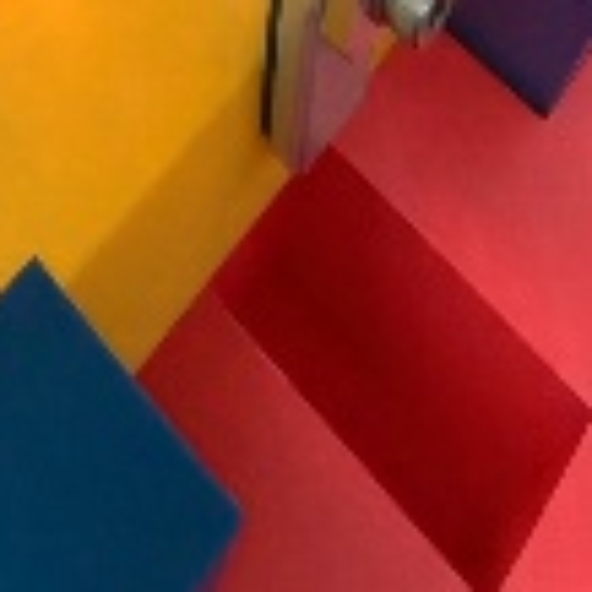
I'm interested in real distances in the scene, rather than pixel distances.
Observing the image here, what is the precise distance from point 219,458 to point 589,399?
65mm

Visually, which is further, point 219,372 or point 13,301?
point 219,372

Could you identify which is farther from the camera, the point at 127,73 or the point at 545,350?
the point at 545,350

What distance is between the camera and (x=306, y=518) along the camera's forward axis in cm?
13.9

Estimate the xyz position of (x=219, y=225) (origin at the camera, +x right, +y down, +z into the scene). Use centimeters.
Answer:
(-1.2, -0.9, 13.5)

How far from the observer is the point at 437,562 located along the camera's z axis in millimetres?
141

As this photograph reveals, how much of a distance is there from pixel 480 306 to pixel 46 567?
10.1cm

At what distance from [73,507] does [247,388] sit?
0.064 meters

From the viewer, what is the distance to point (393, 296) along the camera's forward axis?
178 mm

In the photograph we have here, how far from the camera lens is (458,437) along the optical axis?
189mm

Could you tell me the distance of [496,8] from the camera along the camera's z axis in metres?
0.168

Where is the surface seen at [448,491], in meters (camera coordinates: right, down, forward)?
(0.033, 0.032, 0.196)

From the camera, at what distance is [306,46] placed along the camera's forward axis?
0.115 metres

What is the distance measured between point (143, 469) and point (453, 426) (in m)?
0.114

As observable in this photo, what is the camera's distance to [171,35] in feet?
0.405

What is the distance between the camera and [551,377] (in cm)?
15.9

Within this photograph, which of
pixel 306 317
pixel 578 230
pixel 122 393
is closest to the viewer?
pixel 122 393

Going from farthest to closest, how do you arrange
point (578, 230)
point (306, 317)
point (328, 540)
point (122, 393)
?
point (306, 317)
point (578, 230)
point (328, 540)
point (122, 393)

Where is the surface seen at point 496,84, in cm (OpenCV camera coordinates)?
(4.0, -3.2, 17.6)

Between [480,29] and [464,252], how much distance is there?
0.036m

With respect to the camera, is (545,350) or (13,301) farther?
(545,350)

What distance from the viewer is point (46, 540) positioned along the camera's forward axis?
0.080 meters
